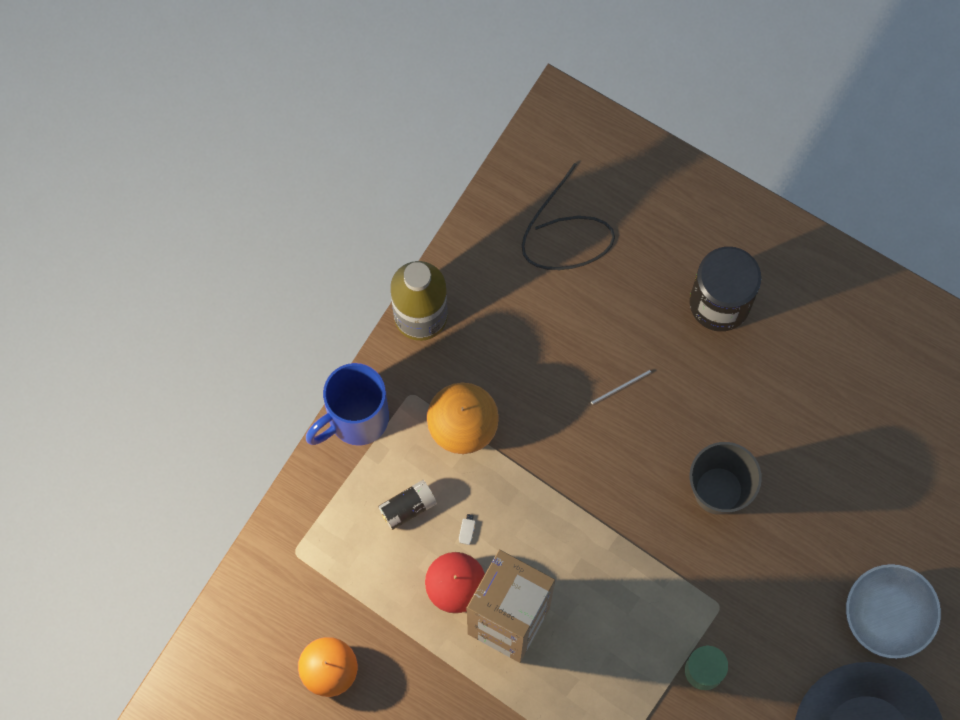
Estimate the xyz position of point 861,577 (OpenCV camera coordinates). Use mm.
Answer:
(440, 251, 2571)

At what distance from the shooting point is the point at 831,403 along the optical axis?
8.702 ft

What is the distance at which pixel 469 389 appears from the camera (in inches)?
101.70

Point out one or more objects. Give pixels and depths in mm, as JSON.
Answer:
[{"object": "can", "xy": [725, 288], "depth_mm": 2575}, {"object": "bottle", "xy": [419, 300], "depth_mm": 2550}]

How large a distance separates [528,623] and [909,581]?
19.31 inches

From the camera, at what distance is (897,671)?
255.3 cm

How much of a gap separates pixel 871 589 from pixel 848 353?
11.26 inches

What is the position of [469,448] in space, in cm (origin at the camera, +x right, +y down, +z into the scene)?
(-1.2, 10.2, 258.3)

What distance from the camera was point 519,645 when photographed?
8.000 ft

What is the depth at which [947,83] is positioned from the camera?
3.408 m

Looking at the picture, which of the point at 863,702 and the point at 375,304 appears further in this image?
the point at 375,304

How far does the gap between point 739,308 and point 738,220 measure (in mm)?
170

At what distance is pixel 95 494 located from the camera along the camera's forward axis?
10.627 feet

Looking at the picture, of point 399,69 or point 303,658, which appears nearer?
point 303,658

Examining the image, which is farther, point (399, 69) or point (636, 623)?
point (399, 69)

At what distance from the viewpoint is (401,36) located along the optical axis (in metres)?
3.428

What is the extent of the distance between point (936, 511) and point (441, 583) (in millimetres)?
591

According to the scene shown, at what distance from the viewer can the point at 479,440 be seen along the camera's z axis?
257.8 cm
